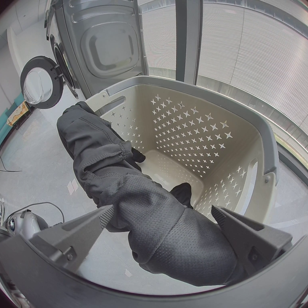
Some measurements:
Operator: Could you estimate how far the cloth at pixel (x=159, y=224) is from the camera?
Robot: 6.9cm.
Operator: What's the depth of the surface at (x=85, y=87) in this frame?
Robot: 35.5cm.
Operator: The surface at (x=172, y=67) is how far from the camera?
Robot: 65.3cm.
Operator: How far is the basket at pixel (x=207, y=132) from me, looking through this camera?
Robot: 24.5cm.
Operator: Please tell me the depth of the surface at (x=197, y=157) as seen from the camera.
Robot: 33.8cm.
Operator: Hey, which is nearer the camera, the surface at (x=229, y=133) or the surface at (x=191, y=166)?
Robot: The surface at (x=229, y=133).
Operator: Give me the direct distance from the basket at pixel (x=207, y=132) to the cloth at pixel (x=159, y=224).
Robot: 24.7cm.
